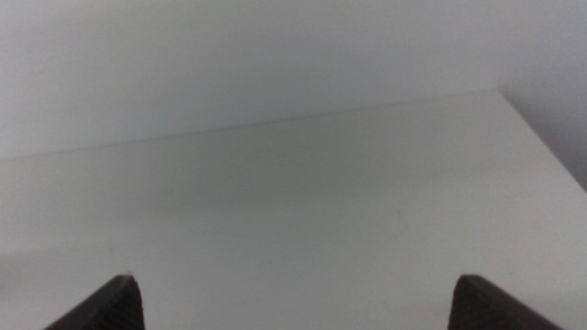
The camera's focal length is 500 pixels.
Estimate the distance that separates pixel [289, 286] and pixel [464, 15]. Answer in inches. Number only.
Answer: 15.7
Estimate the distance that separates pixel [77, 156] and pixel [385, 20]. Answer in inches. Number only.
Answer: 16.9
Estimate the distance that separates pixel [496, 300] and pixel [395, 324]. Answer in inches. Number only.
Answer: 9.7
